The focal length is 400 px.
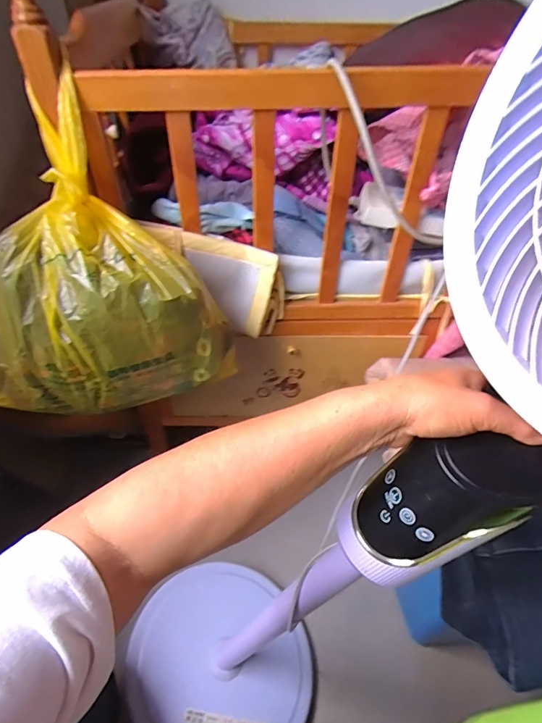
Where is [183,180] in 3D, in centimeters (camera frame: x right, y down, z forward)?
(-11.8, -24.0, 55.3)

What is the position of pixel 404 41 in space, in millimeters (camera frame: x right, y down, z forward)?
(281, -672, 908)

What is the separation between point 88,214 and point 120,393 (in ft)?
0.790

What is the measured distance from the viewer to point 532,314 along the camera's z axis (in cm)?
20.7

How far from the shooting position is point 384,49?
909 mm

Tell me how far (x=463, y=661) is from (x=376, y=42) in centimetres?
125.0

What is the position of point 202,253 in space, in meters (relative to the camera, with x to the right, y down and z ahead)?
(-0.108, -0.165, 0.637)

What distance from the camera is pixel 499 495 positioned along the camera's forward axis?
28.2 centimetres

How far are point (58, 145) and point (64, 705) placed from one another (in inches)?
21.76

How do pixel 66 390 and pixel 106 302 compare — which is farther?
pixel 66 390

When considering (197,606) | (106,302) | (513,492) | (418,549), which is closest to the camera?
(513,492)

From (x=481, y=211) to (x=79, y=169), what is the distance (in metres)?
0.467

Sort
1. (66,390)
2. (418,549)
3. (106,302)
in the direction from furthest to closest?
(66,390) → (106,302) → (418,549)

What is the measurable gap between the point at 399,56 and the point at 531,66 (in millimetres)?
887

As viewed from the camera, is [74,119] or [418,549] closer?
[418,549]

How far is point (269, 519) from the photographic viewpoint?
284 mm

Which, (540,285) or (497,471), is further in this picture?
(497,471)

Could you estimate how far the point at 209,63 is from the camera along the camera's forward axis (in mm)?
929

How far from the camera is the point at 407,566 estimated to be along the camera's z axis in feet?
1.072

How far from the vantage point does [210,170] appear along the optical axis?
73.3cm

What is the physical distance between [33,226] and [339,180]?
39.5cm

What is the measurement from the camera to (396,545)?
0.318 metres

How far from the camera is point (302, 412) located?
0.946 ft
